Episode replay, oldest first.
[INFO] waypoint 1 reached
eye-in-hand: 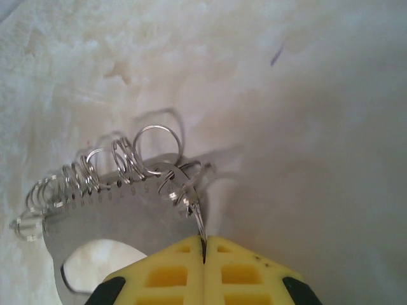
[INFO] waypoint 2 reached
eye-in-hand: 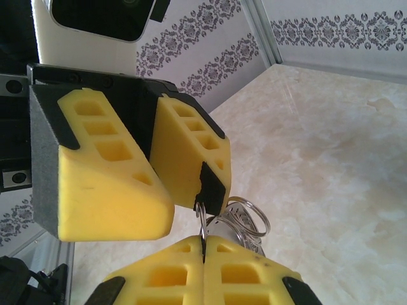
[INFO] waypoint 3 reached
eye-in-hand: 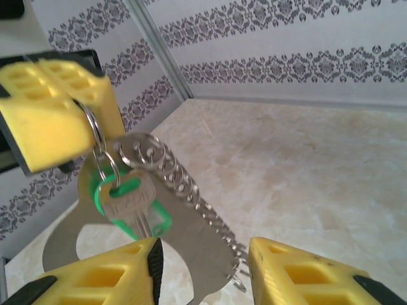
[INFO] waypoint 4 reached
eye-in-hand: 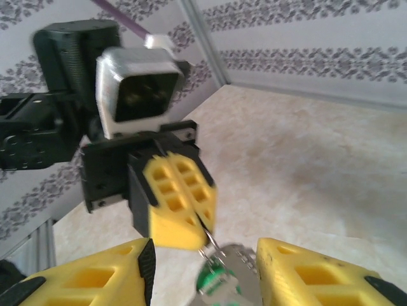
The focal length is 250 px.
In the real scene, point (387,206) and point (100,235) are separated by 0.567 meters, point to point.
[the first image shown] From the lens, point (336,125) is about 0.078 meters away.
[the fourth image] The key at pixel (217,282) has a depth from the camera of 0.152 meters.
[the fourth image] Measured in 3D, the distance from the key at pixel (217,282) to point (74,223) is 0.644 meters.
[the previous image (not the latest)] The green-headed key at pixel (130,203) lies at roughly 0.126 meters from the camera.
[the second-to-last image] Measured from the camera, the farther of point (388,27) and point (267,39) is point (267,39).
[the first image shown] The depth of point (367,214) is 0.071 meters.
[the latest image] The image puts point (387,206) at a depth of 0.348 meters.
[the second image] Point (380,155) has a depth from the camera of 0.353 meters.
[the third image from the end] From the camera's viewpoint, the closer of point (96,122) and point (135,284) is point (135,284).
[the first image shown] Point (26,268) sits 0.208 meters from the camera.
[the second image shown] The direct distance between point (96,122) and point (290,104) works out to 0.520 meters.
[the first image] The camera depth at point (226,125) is 0.102 meters.
